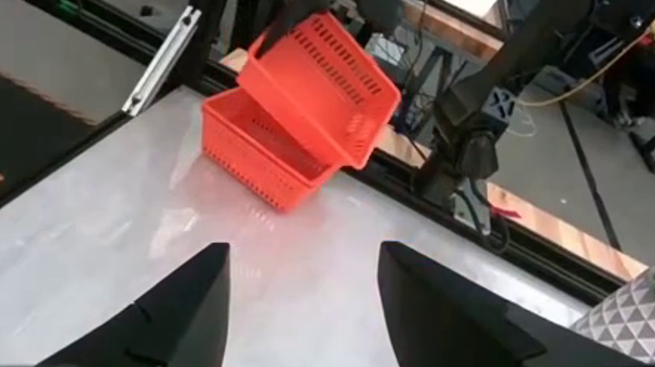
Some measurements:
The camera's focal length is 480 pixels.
### Please compare the spot at (246, 252) and the spot at (294, 358) and say which is nearer to the camera. Use a full sentence.
Of the spot at (294, 358) and the spot at (246, 252), the one nearer the lens is the spot at (294, 358).

### Which is closer to the camera if you compare the spot at (344, 184) and the spot at (285, 352)? Use a full sentence.
Measured from the camera, the closer of the spot at (344, 184) and the spot at (285, 352) is the spot at (285, 352).

### Which one's further back, the spot at (651, 151) or the spot at (430, 204)? Use a full sentence.
Comparing how far the spot at (651, 151) and the spot at (430, 204) are from the camera, the farther is the spot at (651, 151).

### The spot at (230, 145) to the spot at (344, 184), how far? Use a full sentence.
The spot at (230, 145) and the spot at (344, 184) are 17.1 cm apart.

